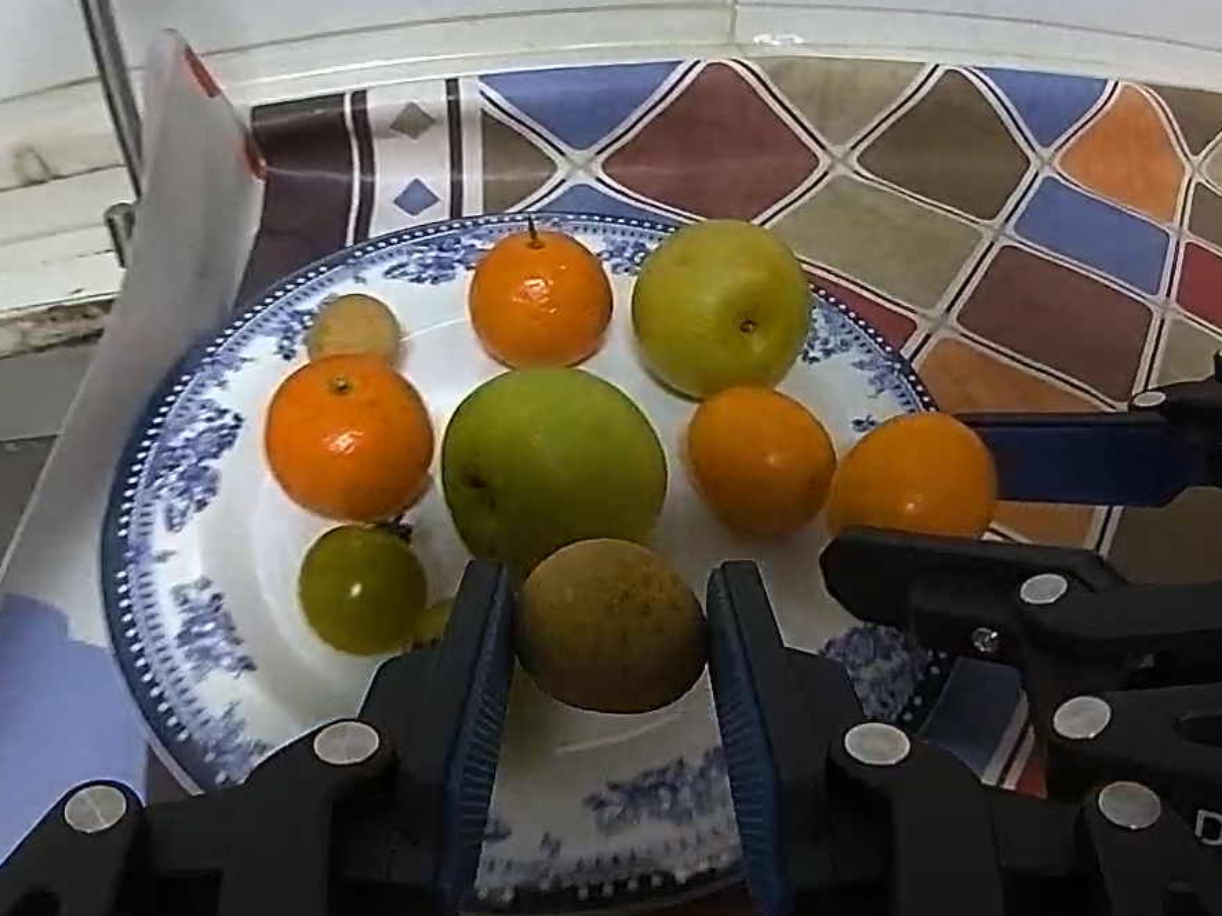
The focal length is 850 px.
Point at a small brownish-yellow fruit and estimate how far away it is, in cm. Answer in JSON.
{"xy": [607, 618], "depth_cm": 10.7}
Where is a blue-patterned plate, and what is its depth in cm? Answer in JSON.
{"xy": [607, 806], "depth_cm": 14.5}
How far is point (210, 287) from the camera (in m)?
0.25
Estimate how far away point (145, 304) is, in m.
0.21
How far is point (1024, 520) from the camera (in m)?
0.21
